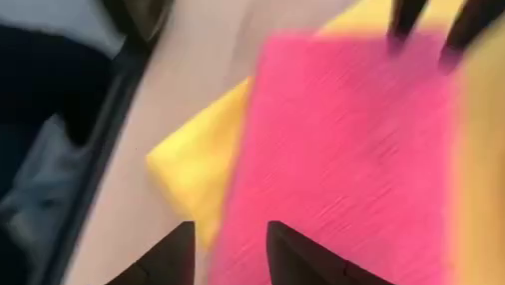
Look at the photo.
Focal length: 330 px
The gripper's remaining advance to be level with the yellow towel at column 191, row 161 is 0.077 m.
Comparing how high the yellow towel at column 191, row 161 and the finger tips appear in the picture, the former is higher.
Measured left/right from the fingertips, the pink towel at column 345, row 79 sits 0.065 m to the right.
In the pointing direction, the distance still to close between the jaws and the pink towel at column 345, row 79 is 0.086 m.
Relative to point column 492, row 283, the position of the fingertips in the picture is higher.
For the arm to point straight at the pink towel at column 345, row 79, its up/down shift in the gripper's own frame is 0.044 m up.
